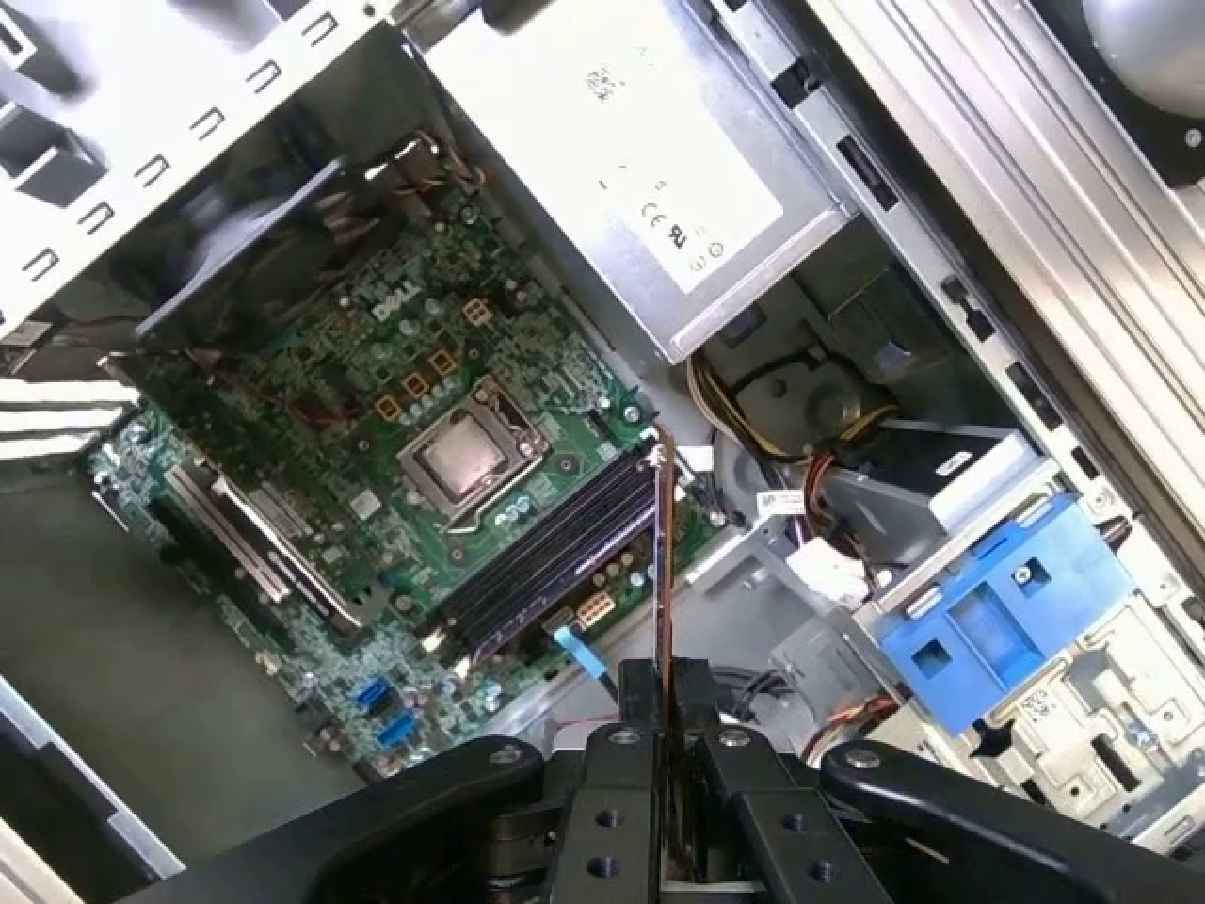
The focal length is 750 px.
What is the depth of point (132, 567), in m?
0.37
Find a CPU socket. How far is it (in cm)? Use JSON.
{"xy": [471, 456], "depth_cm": 38.7}
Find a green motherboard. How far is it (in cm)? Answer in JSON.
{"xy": [437, 403], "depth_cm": 38.7}
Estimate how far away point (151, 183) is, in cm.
22.3
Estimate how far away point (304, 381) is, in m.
0.39
